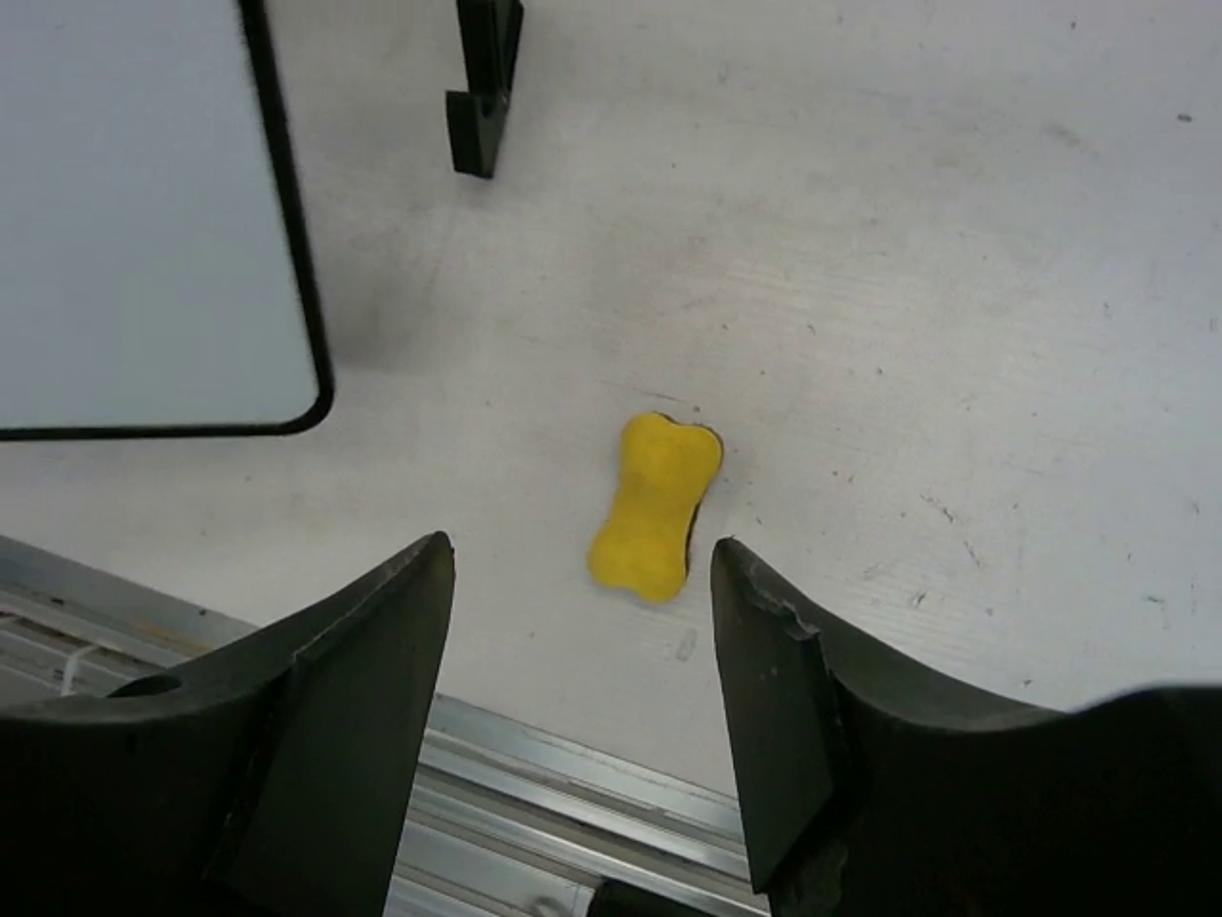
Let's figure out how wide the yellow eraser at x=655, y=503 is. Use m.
Just about 0.034 m.
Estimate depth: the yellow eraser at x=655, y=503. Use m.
0.298 m, roughly.
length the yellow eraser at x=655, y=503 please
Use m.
I'd guess 0.070 m.
